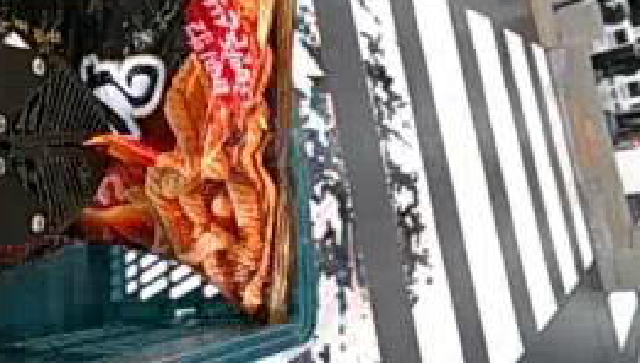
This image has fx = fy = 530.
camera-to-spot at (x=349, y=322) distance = 1.91 m
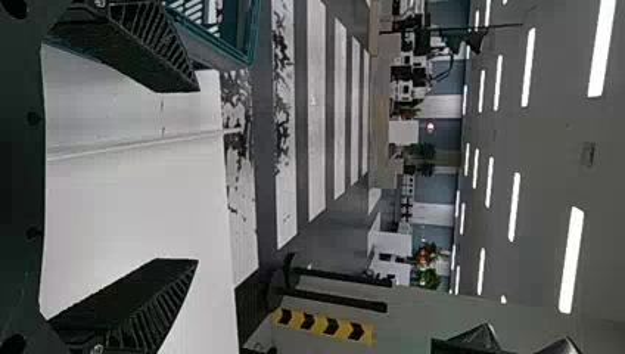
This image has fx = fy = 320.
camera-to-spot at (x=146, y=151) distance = 0.42 m
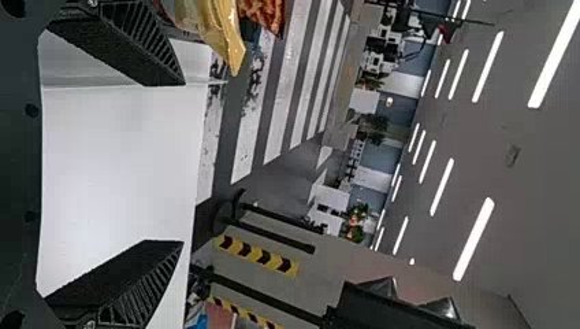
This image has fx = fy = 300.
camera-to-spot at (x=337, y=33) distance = 5.04 m
